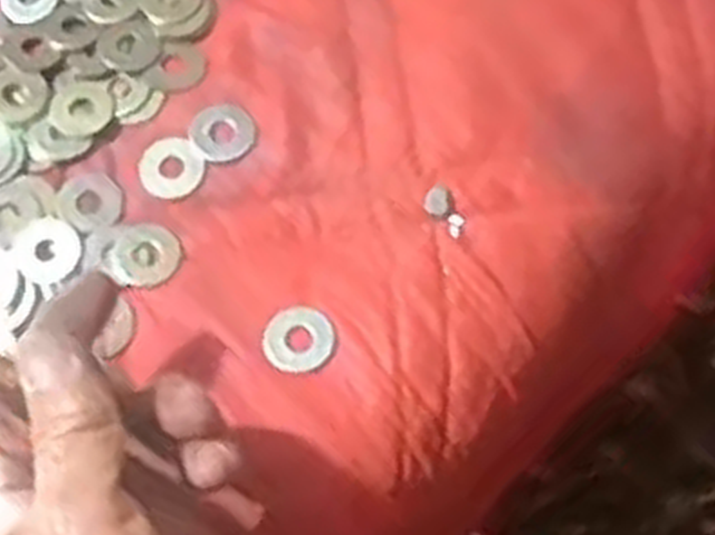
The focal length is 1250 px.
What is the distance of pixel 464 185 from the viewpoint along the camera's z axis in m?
0.404

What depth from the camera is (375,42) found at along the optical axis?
16.76 inches

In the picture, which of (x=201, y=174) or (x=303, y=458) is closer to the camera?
(x=303, y=458)

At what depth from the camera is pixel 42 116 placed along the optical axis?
42.2 cm

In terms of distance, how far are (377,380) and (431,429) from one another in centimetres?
2.3

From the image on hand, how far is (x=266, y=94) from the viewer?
42.1 cm

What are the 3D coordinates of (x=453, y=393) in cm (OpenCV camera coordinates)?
(3.0, 3.9, 38.7)

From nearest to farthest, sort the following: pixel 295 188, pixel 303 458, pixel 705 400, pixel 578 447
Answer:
pixel 303 458, pixel 295 188, pixel 578 447, pixel 705 400

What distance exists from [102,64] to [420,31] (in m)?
0.110

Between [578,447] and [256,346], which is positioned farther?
[578,447]

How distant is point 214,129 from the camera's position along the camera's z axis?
0.417 m

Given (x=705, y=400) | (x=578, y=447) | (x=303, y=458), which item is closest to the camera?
(x=303, y=458)

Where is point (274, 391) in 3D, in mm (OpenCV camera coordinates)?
(-25, 38, 381)

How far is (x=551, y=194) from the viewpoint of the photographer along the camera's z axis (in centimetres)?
40.4

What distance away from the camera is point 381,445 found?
14.87 inches

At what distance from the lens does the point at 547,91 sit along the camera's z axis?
410 mm

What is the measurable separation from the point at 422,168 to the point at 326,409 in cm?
8.5

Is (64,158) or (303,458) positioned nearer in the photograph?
(303,458)

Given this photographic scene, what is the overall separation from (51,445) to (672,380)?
0.563 metres

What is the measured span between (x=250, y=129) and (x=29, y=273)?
8.7cm

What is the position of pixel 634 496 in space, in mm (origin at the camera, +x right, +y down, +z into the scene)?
(139, 115, 630)

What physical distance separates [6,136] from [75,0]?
0.058 meters

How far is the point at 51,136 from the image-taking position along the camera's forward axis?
419mm
